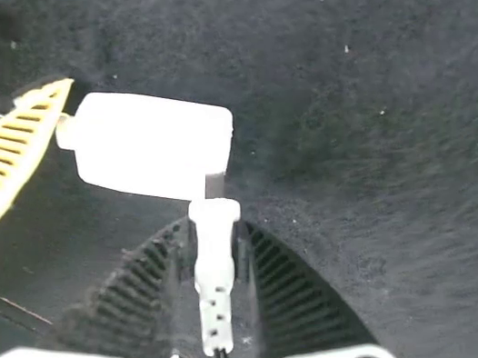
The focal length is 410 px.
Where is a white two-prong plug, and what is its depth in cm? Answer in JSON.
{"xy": [215, 278], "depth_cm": 12.2}
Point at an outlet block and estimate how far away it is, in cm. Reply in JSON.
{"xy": [153, 144], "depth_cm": 12.9}
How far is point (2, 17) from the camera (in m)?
0.126
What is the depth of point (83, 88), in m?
0.139
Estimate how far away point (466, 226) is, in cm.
16.3
